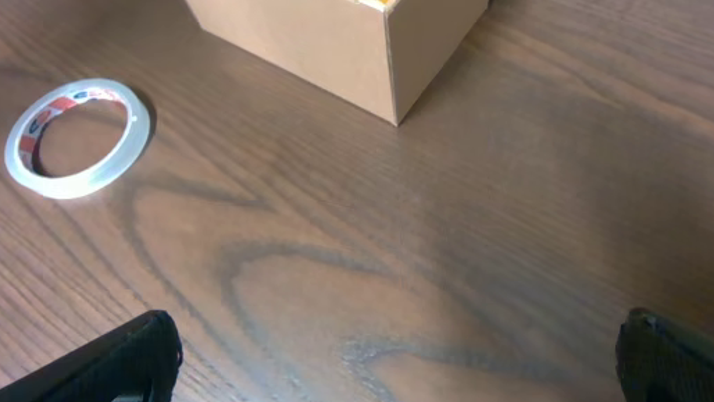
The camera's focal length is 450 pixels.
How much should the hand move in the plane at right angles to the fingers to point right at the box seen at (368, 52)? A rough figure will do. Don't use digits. two centimetres left, then three centimetres up
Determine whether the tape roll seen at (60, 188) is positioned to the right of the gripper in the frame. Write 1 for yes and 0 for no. 0
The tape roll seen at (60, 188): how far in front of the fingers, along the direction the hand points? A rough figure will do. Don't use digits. twenty centimetres
